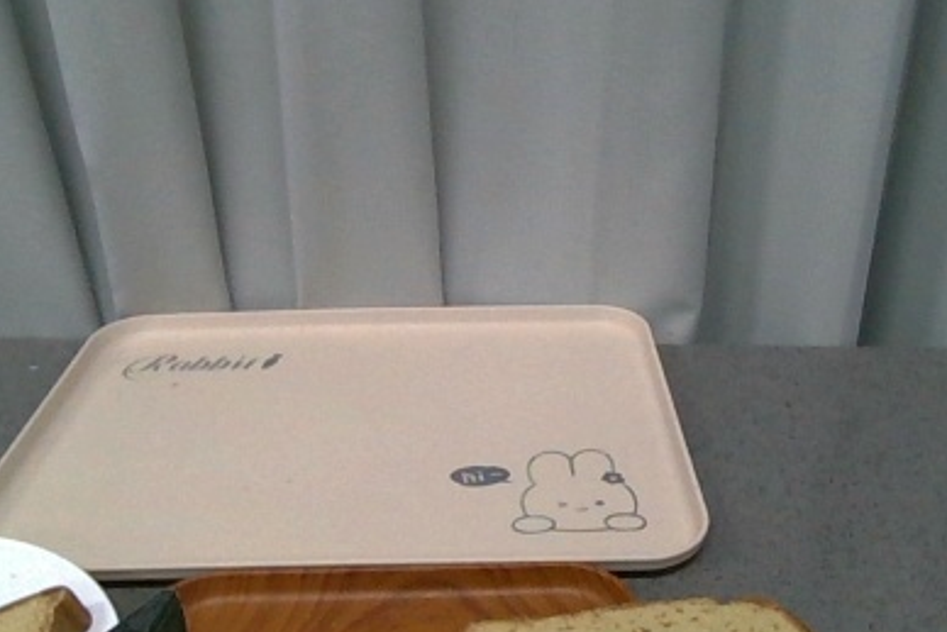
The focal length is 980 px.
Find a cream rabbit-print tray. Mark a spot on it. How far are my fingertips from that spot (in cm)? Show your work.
Where the fingertips would meet: at (566, 614), depth ≈ 10.0 cm
Cream rabbit-print tray: at (333, 435), depth ≈ 56.4 cm
Ahead = object depth − fingertip depth = 56.4 − 10.0 = 46.4 cm
Right of the fingertips ≈ -9.9 cm
Down from the fingertips ≈ 0.0 cm
Total distance = √(ahead² + right² + down²) = √(46.4² + (-9.9)² + 0.0²) = 47.4 cm
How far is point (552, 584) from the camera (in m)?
0.450
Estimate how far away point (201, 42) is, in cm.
58.4
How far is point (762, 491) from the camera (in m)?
0.518
